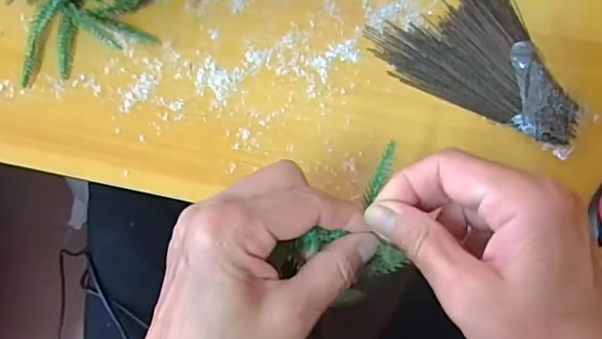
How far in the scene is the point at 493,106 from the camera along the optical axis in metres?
0.335

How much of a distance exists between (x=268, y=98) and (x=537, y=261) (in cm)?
22.9

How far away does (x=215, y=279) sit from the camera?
0.193 metres

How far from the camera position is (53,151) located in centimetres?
36.3

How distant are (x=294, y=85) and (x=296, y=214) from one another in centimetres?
16.6

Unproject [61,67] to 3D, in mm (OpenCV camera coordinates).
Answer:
(-179, -76, 372)

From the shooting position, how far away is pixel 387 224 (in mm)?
216

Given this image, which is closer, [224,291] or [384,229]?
[224,291]

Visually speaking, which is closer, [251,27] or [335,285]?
[335,285]

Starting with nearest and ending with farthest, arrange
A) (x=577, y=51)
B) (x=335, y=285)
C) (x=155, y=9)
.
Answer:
(x=335, y=285) → (x=577, y=51) → (x=155, y=9)

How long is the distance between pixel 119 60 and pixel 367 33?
187mm

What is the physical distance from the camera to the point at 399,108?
0.348 m

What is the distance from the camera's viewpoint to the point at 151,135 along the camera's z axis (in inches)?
14.14

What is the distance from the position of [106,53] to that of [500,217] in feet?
1.008

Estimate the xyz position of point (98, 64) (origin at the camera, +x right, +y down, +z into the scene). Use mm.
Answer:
(-151, -79, 371)

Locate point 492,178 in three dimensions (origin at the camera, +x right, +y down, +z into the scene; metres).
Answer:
(0.077, 0.004, 0.194)

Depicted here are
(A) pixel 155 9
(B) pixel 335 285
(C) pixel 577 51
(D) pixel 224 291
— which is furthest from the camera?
(A) pixel 155 9

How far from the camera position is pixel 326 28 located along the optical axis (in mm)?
361

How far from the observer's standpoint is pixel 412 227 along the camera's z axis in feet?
0.685

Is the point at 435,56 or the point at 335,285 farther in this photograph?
the point at 435,56

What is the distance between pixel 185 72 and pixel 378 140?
150mm

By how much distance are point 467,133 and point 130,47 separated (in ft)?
0.844

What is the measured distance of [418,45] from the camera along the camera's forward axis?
351 mm
